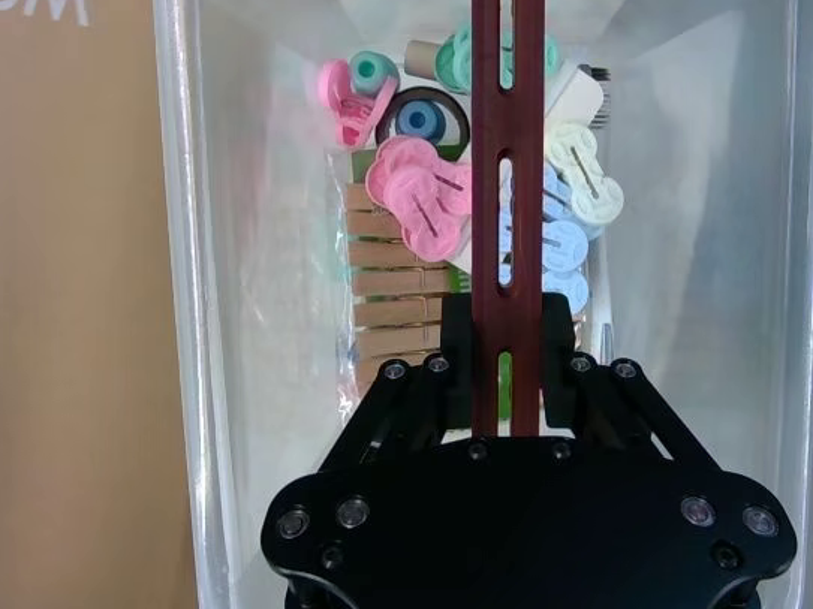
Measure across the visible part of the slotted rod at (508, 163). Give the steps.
Actual size ≈ 1.9 cm
Opposite edges: (472, 163), (542, 163)
Size in the image = 542 - 472 = 70 px
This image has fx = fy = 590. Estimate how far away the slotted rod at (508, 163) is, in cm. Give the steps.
Distance from the camera = focal length × actual size / size in the image = 590 × 1.9 / 70 = 16.0 cm
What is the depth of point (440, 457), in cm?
12.1
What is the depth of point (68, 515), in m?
0.46
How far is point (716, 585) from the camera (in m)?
0.10
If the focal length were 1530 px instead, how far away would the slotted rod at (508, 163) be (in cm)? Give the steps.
Distance from the camera = focal length × actual size / size in the image = 1530 × 1.9 / 70 = 41.5 cm
